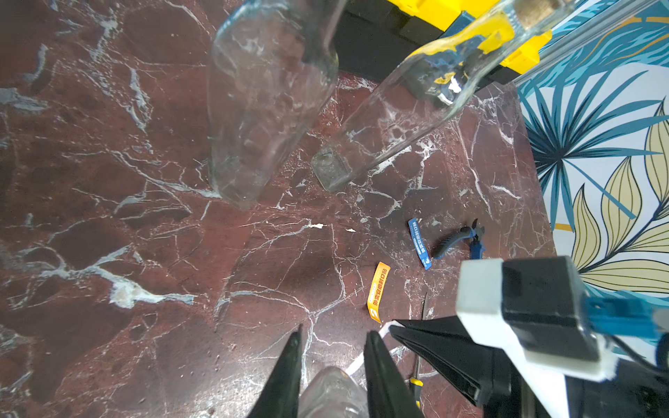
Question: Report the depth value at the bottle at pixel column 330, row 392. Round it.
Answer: roughly 27 centimetres

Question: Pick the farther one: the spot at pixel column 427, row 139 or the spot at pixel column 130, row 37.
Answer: the spot at pixel column 427, row 139

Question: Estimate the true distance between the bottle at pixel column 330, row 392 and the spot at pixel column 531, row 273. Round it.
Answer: roughly 25 centimetres

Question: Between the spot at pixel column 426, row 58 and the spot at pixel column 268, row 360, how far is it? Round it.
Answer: roughly 30 centimetres

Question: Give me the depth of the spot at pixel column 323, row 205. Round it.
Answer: roughly 32 centimetres

